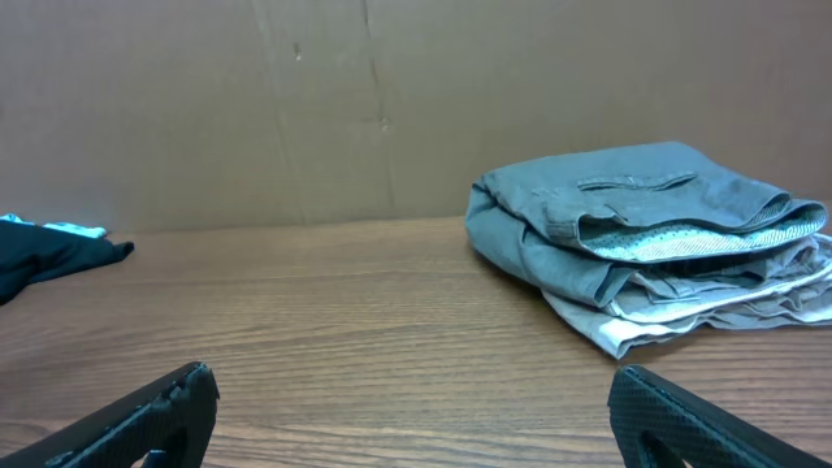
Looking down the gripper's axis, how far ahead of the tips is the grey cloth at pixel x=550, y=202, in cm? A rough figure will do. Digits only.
31

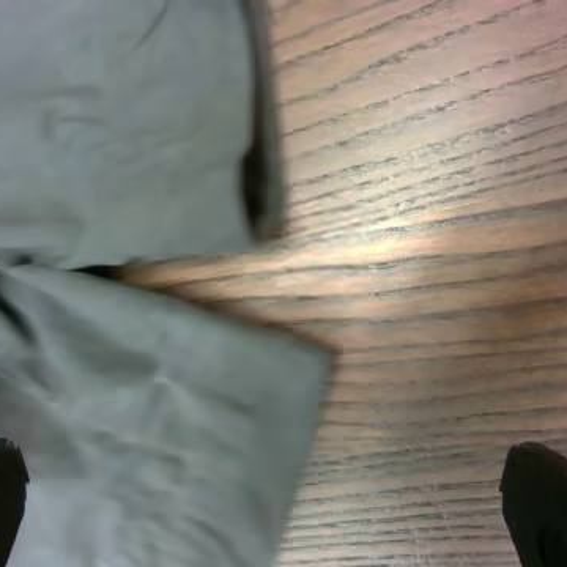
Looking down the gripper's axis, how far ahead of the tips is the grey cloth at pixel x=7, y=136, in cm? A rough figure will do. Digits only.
14

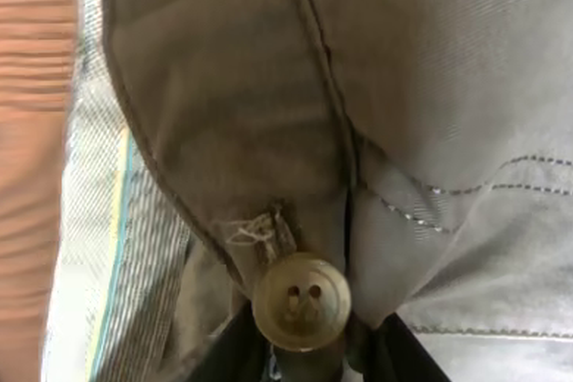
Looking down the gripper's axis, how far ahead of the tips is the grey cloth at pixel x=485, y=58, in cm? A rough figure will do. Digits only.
7

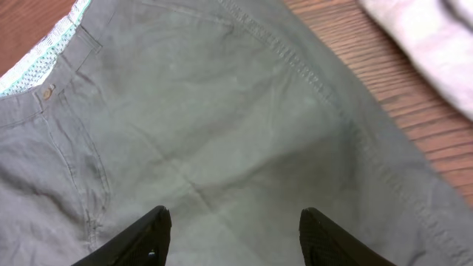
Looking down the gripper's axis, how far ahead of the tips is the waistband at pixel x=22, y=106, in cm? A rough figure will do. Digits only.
25

